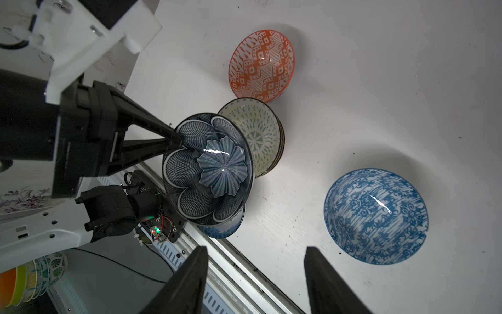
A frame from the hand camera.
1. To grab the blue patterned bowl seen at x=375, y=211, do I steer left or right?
Right.
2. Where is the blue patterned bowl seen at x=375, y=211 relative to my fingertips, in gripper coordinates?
Right 187 mm / down 102 mm / forward 144 mm.
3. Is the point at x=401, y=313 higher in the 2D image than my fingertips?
No.
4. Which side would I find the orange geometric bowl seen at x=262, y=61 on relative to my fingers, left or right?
Right.
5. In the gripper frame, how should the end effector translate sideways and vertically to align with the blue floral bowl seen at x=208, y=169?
Left 60 mm / down 32 mm.
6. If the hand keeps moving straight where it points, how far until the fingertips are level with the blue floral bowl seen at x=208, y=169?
140 mm.
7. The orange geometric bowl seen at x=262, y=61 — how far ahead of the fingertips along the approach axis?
313 mm.
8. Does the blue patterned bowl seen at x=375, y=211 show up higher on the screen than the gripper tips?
Yes.
